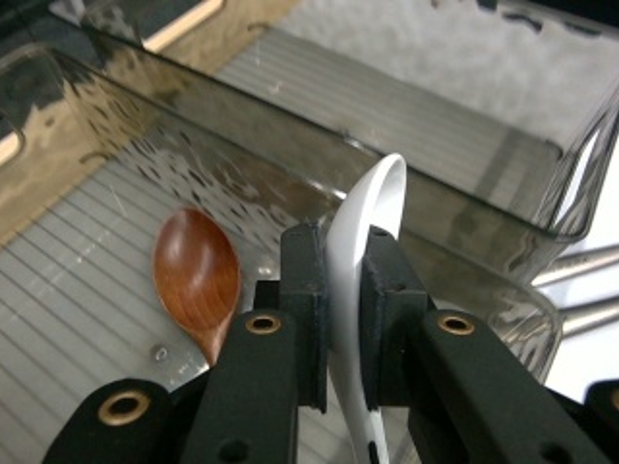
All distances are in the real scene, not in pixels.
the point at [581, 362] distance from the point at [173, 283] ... 19.9 centimeters.
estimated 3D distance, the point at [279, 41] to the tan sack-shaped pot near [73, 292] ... Can't see any tan sack-shaped pot.
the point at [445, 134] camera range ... 28.5 centimeters.
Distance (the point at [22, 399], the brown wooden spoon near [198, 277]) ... 9.5 centimeters.
